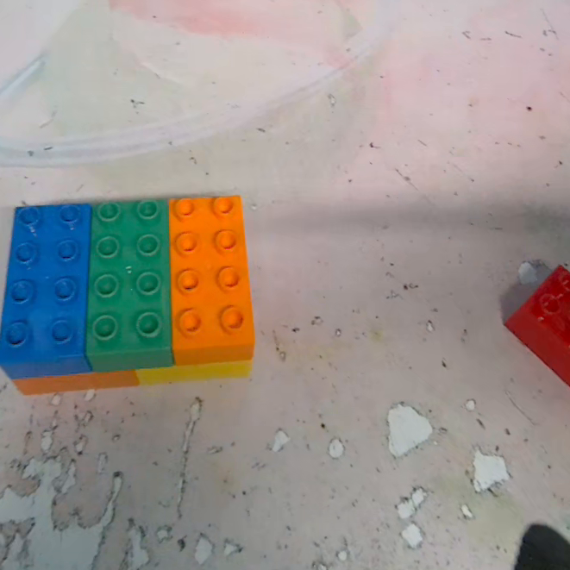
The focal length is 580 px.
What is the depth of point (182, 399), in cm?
24.6
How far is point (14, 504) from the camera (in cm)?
22.3
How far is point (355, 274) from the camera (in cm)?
27.9
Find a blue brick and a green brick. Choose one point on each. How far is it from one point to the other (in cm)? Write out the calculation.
Blue brick: at (46, 280), depth ≈ 22.8 cm
Green brick: at (128, 319), depth ≈ 22.2 cm
Offset in the image plane ≈ 3.6 cm
Depth offset = 22.8 - 22.2 = 0.6 cm
Distance = sqrt(offset in the image plane^2 + depth offset^2) = sqrt(3.6^2 + 0.6^2) = 3.6 cm
